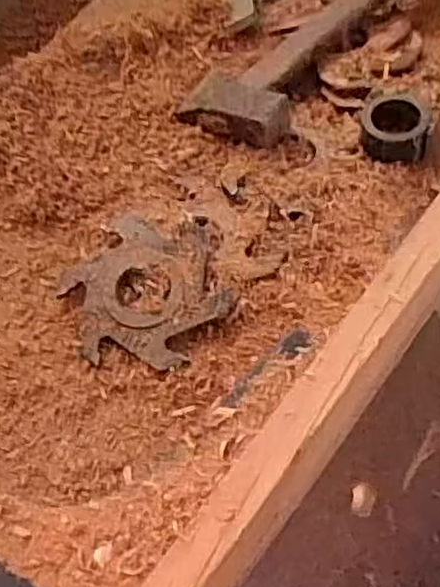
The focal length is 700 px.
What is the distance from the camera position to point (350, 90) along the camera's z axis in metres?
0.565

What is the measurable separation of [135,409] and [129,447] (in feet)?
0.085

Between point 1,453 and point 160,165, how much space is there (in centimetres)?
24.8

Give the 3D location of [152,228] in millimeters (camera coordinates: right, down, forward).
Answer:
(-48, -45, 494)

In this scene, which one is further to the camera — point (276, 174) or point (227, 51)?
point (227, 51)

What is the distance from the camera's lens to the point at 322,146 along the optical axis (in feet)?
1.781

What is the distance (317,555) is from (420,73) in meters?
0.382

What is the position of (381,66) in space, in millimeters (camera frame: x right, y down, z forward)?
(124, -174, 572)

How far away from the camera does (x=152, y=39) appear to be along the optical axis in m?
0.595

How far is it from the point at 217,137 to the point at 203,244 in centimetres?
10.3

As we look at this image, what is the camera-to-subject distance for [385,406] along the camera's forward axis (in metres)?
0.433

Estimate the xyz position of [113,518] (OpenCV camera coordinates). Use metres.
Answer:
(-0.043, 0.091, 0.276)

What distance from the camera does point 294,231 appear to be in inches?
19.79

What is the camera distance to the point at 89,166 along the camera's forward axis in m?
0.543

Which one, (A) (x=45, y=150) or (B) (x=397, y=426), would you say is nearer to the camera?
(B) (x=397, y=426)

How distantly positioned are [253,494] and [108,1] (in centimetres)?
53.6

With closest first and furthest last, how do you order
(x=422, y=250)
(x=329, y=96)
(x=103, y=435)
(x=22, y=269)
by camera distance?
(x=422, y=250) → (x=103, y=435) → (x=22, y=269) → (x=329, y=96)

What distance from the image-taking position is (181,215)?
1.662 ft

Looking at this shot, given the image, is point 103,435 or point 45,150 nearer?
point 103,435

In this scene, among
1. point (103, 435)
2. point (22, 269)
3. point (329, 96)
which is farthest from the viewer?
point (329, 96)

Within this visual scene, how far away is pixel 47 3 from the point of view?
134.6 centimetres

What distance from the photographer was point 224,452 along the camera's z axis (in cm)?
29.3

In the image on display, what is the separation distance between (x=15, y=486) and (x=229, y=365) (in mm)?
152
